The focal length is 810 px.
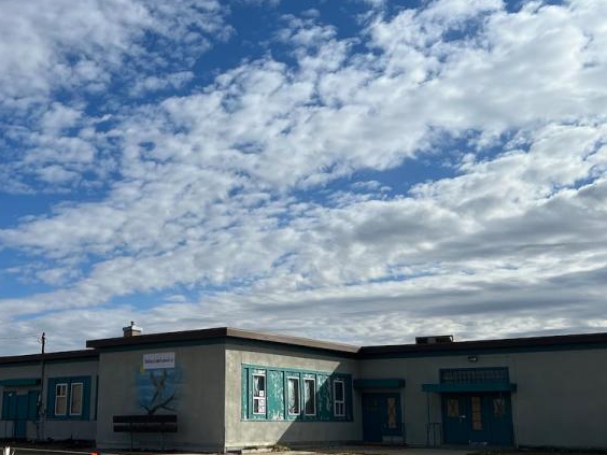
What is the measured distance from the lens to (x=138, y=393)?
29840 mm

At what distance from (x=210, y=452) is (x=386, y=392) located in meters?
9.84

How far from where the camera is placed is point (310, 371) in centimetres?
3257

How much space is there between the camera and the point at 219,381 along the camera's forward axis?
91.3ft

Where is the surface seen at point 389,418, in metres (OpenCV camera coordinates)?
(3.56, 8.08, 34.48)

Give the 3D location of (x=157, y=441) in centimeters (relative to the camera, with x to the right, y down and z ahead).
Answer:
(-532, 784, 2911)

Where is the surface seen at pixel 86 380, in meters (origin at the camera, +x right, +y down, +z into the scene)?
(-9.66, 6.84, 35.33)

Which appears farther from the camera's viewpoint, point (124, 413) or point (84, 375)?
point (84, 375)

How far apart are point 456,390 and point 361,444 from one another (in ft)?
15.5

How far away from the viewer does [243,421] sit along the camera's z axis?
28.4 meters

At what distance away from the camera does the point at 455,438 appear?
32699 millimetres

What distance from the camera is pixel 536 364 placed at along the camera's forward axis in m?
31.1

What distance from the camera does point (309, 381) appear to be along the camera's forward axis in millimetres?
32467

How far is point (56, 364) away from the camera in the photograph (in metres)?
36.6

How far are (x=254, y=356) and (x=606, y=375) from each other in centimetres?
1243

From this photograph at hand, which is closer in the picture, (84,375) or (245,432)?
(245,432)

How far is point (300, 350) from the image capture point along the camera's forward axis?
106 ft

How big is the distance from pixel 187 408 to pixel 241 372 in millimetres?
2289

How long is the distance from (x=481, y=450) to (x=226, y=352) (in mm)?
10093

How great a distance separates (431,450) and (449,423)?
9.40 ft

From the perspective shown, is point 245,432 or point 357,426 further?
point 357,426
